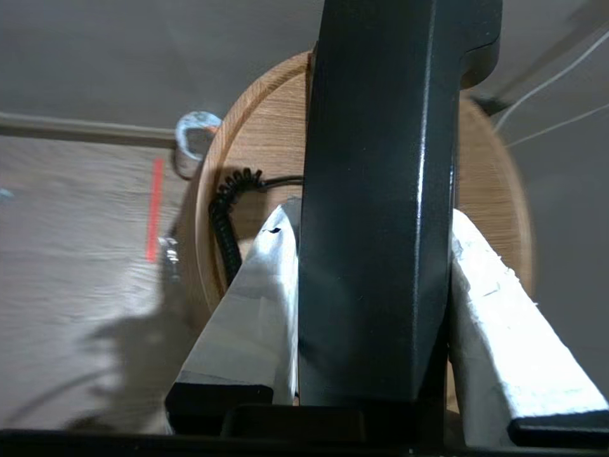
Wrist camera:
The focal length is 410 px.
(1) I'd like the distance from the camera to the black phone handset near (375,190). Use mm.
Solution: 104 mm.
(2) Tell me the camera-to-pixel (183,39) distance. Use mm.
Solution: 560 mm.
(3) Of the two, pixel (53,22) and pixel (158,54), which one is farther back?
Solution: Pixel (158,54).
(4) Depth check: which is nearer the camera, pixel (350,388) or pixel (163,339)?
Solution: Pixel (350,388).
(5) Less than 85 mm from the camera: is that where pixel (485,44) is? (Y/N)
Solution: N.
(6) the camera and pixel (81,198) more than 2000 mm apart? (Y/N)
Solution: N.
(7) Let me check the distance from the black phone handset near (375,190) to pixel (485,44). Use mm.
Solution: 56 mm.
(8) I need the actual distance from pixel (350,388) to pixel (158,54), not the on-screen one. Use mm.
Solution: 611 mm.
